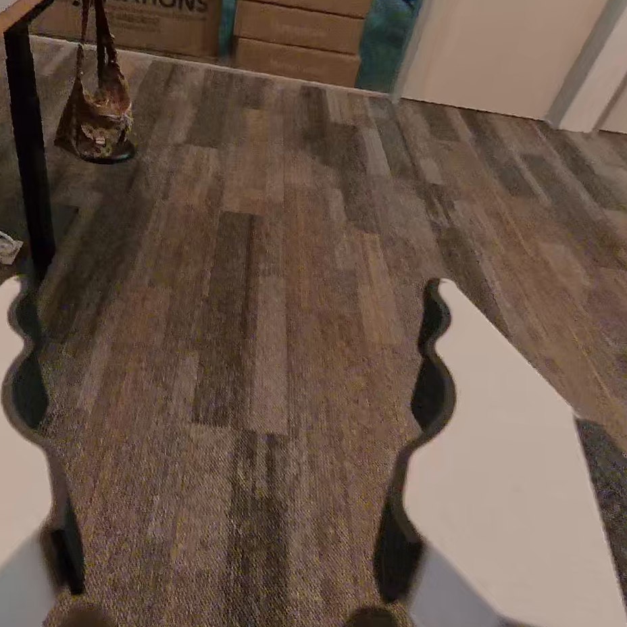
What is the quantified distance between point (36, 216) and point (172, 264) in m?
0.45

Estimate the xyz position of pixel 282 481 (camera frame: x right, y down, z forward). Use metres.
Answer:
(-0.089, 0.404, 1.283)

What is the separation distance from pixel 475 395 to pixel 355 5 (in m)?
3.39

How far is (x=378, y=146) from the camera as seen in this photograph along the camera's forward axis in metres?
2.82

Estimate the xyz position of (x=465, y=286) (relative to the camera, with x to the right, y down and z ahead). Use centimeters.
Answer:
(51.6, -8.8, 207.8)

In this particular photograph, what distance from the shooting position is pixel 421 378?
4.26 inches

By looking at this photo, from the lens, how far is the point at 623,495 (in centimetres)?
8.2

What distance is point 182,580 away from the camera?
3.449 ft

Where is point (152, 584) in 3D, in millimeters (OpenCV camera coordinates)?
(-329, 544, 1028)

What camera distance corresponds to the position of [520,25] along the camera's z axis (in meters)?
3.18

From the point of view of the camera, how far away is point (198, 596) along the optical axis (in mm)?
1038

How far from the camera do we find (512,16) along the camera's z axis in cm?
314.7

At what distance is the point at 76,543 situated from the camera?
6.9cm

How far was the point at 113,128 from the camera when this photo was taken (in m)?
1.57
